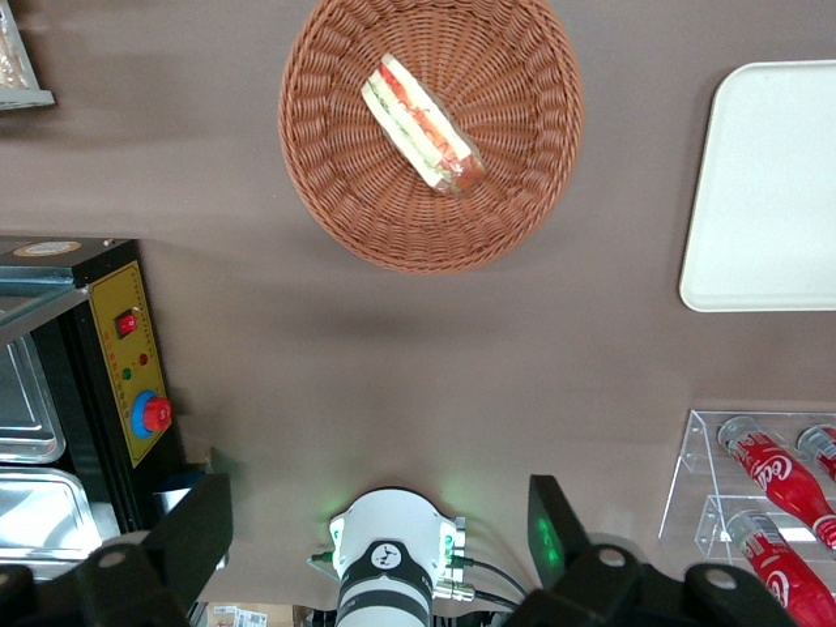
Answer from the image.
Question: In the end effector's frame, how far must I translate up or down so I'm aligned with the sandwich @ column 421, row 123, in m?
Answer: 0.176 m up

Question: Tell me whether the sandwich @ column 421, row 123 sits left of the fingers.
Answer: no

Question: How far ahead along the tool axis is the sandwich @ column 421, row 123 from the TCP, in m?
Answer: approx. 0.315 m

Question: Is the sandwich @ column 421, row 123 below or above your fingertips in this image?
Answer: above

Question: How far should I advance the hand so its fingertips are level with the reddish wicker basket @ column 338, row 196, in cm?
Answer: approx. 40.9 cm

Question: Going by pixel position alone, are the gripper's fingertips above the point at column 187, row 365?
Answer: no

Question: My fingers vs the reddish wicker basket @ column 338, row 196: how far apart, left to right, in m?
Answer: 0.075 m to the left

